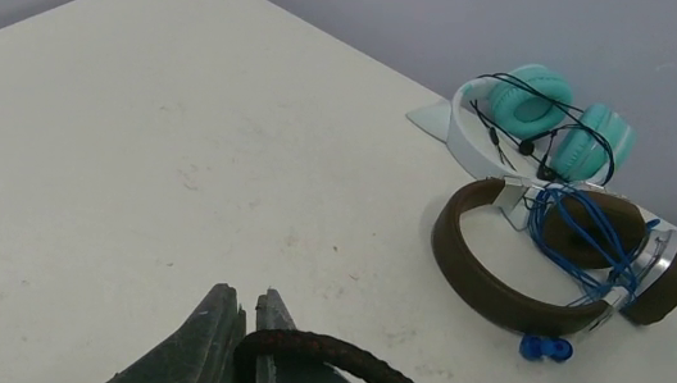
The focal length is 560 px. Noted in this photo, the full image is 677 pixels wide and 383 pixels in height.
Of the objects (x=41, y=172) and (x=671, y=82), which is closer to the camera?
(x=41, y=172)

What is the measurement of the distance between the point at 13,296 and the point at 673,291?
0.489m

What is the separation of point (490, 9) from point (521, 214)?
26.5 cm

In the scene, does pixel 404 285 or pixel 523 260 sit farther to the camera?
pixel 523 260

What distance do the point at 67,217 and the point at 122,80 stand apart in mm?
173

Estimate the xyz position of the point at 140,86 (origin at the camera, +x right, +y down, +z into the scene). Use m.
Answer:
(-0.181, -0.096, 0.494)

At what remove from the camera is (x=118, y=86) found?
0.483 metres

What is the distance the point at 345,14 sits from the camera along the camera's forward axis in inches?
29.22

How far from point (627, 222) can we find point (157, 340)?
1.280ft

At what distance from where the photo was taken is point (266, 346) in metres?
0.097

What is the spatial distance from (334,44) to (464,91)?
0.536ft

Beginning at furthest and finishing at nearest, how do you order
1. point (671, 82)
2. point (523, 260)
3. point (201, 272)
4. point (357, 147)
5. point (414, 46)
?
point (414, 46), point (671, 82), point (357, 147), point (523, 260), point (201, 272)

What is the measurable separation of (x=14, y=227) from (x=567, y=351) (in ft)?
1.333

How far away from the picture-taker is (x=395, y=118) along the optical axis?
0.610m

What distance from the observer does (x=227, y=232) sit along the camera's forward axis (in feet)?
1.341

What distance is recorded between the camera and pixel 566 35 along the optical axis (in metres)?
0.660

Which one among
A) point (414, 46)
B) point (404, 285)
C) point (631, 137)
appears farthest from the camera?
point (414, 46)

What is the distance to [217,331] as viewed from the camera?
4.09 inches

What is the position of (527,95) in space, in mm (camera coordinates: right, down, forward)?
(201, -102, 638)

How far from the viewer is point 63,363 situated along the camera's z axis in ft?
0.958

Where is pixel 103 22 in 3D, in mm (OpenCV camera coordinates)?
(-237, -170, 544)

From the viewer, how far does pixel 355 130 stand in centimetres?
56.7

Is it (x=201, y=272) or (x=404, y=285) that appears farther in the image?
(x=404, y=285)
